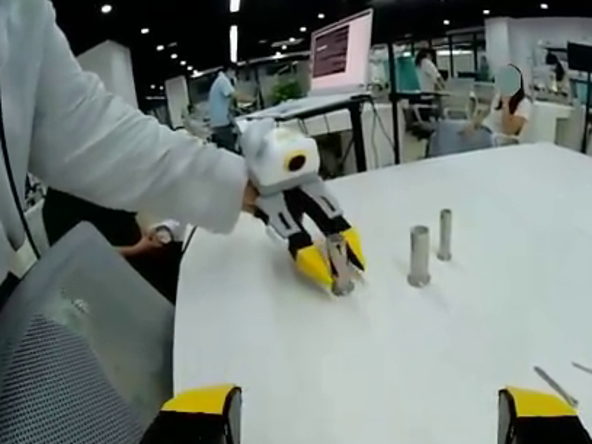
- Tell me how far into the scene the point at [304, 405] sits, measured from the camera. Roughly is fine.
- 209 mm
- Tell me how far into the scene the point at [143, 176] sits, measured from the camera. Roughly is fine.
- 338 mm
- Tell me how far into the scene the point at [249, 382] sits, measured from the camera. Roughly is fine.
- 241 mm
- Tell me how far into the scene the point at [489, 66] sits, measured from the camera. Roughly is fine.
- 4545 mm
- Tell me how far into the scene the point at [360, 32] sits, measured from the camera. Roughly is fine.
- 711 mm
